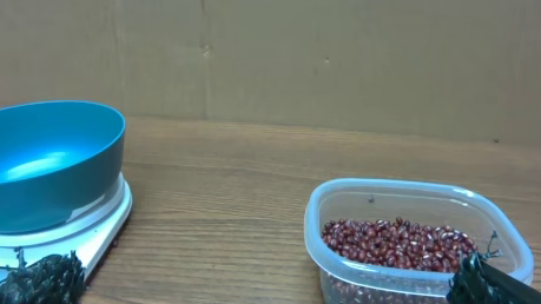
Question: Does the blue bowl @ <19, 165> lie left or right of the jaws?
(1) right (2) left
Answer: 2

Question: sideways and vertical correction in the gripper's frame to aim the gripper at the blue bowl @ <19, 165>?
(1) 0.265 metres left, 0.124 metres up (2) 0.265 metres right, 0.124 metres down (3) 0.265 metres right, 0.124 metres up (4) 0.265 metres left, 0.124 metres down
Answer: 4

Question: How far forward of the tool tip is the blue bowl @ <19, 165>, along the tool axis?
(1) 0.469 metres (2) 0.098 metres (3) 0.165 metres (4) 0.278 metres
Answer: 4

